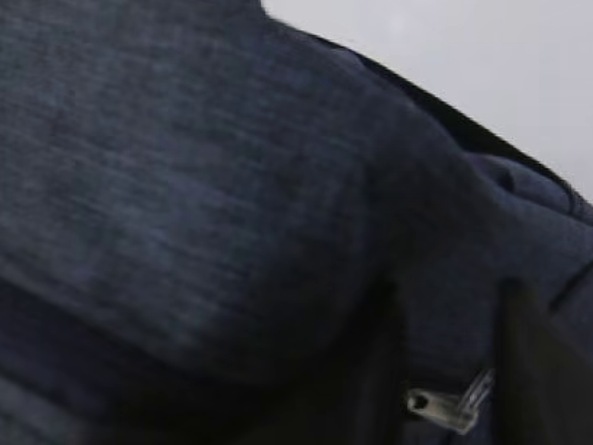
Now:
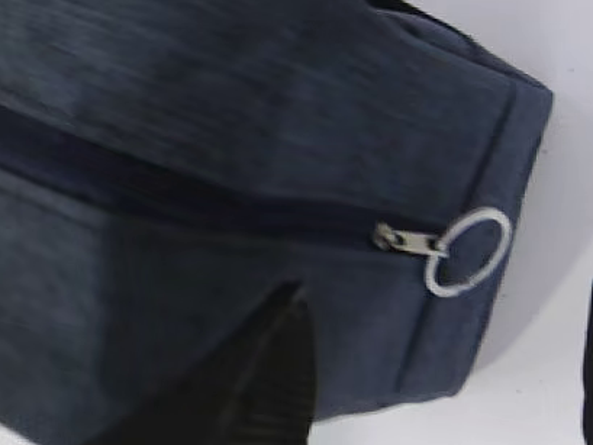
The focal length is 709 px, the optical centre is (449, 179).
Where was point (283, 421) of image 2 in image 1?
on the gripper
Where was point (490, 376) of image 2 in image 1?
out of view
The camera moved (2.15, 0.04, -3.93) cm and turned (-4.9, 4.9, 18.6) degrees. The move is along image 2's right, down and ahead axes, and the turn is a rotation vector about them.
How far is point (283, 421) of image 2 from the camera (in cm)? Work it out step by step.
Same point in image 1: it moves with the camera, so can't triangulate
Estimated depth ≈ 10.2 cm
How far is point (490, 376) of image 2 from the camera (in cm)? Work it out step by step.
Same point in image 1: out of view, so can't triangulate
Estimated depth ≈ 29.1 cm
